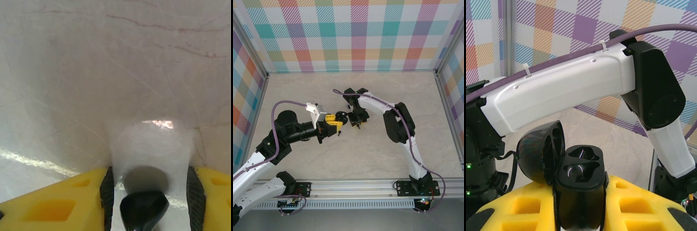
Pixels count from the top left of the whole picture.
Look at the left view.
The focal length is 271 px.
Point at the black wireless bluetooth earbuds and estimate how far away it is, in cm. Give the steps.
Pixel: (143, 213)
Edge pixels: (121, 216), (162, 216)
Size in pixels = 162 - 121 = 41 px
Physical size ≈ 1.4 cm
Depth = focal length · physical size / size in pixels = 271 · 1.4 / 41 = 9.3 cm
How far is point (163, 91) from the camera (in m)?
0.077
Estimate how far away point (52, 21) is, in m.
0.069
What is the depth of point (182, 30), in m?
0.068
